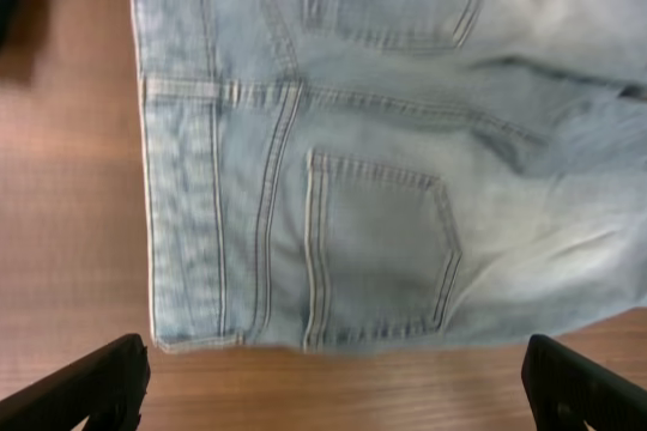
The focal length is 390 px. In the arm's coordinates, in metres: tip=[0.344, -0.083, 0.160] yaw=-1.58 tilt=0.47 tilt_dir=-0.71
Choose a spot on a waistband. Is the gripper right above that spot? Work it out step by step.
Waistband: pixel (182, 216)
Spot straight below the gripper: (256, 241)
Gap right in the image ≈ -0.045 m
Gap up in the image ≈ 0.019 m
Image right, in the arm's axes = (cos(yaw), sin(yaw)) = (cos(-1.58), sin(-1.58)) = (-0.009, -1.000)
Image up, in the arm's axes = (-sin(yaw), cos(yaw)) = (1.000, -0.009)
Move = gap right · image right + gap up · image up = -0.045 · (-0.009, -1.000) + 0.019 · (1.000, -0.009) = (0.019, 0.045) m
Goal = tip + move = (0.344, -0.083) + (0.019, 0.045) = (0.363, -0.038) m
Distance to move = √(0.019² + 0.045²) = 0.049 m
Lined up (within 0.02 m)? 0.049 ≥ 0.02, so no
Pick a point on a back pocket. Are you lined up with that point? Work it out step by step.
Back pocket: pixel (381, 244)
Spot straight below the gripper: (256, 241)
Gap right in the image ≈ 0.092 m
Gap up in the image ≈ -0.007 m
Image right, in the arm's axes = (cos(yaw), sin(yaw)) = (cos(-1.58), sin(-1.58)) = (-0.009, -1.000)
Image up, in the arm's axes = (-sin(yaw), cos(yaw)) = (1.000, -0.009)
Move = gap right · image right + gap up · image up = 0.092 · (-0.009, -1.000) + (-0.007) · (1.000, -0.009) = (-0.008, -0.092) m
Goal = tip + move = (0.344, -0.083) + (-0.008, -0.092) = (0.336, -0.175) m
Distance to move = √((-0.008)² + (-0.092)²) = 0.092 m
Lined up (within 0.02 m)? 0.092 ≥ 0.02, so no
